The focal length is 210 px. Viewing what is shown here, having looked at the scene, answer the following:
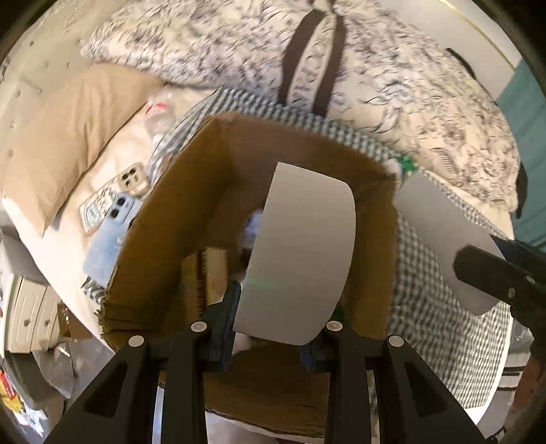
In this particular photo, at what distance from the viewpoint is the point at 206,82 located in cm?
40.2

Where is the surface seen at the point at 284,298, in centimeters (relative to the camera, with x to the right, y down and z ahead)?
(0.6, 2.0, 6.1)

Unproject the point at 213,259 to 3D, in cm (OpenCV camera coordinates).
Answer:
(-5.5, 2.7, 21.7)

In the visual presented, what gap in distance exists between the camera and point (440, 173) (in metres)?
0.386

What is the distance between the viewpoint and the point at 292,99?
382 mm

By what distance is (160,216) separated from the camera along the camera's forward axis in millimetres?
184

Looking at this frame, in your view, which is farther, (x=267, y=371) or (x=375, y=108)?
(x=375, y=108)

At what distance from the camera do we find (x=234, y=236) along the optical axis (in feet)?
1.001

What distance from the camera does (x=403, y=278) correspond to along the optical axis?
30.2 centimetres

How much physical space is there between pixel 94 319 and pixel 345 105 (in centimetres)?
60.8

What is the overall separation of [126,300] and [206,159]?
0.578 ft

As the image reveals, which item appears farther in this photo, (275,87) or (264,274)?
(275,87)

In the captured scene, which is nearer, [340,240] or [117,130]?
[340,240]

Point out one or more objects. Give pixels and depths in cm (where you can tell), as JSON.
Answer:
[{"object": "open cardboard box", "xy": [191, 191], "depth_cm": 22.7}, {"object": "beige phone case", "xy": [131, 179], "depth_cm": 33.2}, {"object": "wide white tape roll", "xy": [300, 253], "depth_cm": 6.0}, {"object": "tan pillow", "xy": [68, 137]}, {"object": "blue phone", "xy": [113, 219], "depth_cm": 29.3}, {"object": "cups", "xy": [430, 219]}]

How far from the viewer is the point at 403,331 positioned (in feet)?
0.884

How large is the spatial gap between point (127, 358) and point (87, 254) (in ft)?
1.115

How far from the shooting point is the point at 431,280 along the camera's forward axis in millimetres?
305

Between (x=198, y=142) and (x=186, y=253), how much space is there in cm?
13.9
